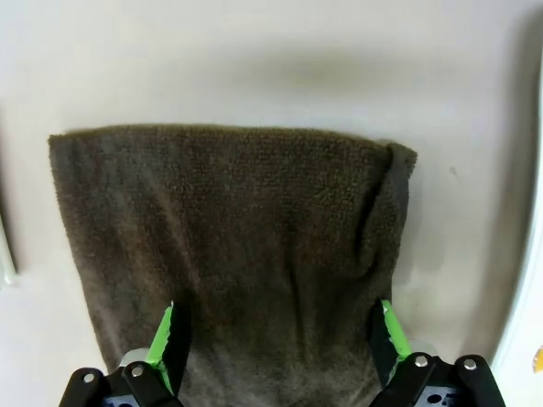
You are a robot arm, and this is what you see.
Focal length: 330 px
The z-distance from the camera to the soft cloth seen at [229, 242] is 129 millimetres.
Looking through the camera, pixel [436, 291] is about 141 millimetres away.
Of the pair pixel [20, 315] and pixel [519, 252], the one farther out is pixel [20, 315].
The distance between the lens and pixel [449, 258] is 136 millimetres.
From the viewpoint of this photo, pixel [5, 264] is 165 millimetres away.
A straight line from pixel [449, 258] to pixel [20, 315] would be 277 millimetres long.
The estimated depth of pixel [38, 66] from the camera is 136 millimetres.
